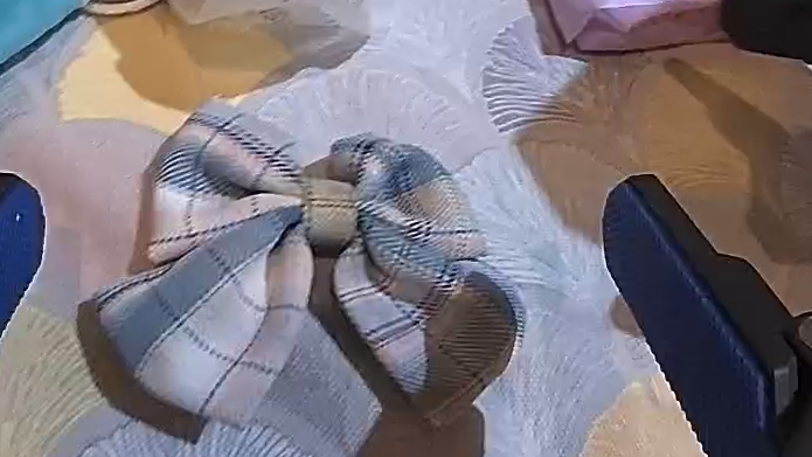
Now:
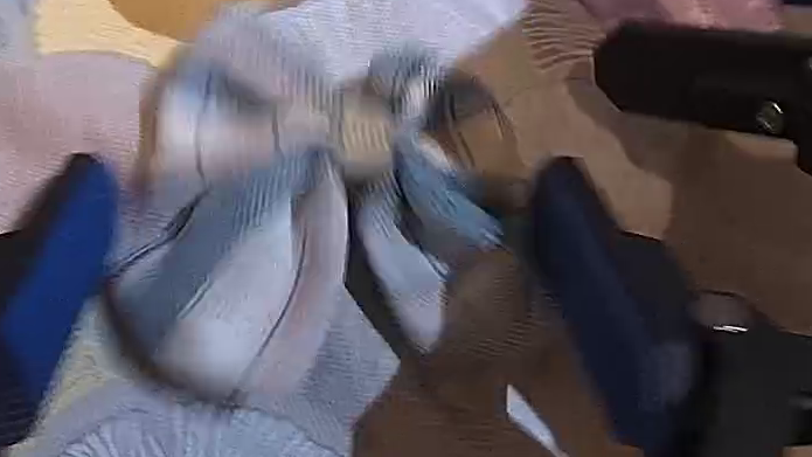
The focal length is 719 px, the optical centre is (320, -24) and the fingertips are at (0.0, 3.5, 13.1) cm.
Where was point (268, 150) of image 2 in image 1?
[246, 207]
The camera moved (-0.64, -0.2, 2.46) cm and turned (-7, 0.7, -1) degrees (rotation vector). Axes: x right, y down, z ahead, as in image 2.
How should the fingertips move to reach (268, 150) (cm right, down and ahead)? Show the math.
In image 1: (246, 207)
Lens distortion: too large to triangulate
Depth by eye ≈ 11.5 cm
Right of the camera = (x − centre x) × depth / focal length = (268 − 320) × 11.5 / 719 = -0.8 cm
Down from the camera = (y − centre y) × depth / focal length = (150 − (-24)) × 11.5 / 719 = 2.8 cm
From the fingertips = (right, down, depth) − fingertips = (-0.8, 2.8, 11.5) − (0.0, 3.5, 13.1) = (-0.8, -0.7, -1.6) cm
If I closed now, would that point be between the fingertips? maybe
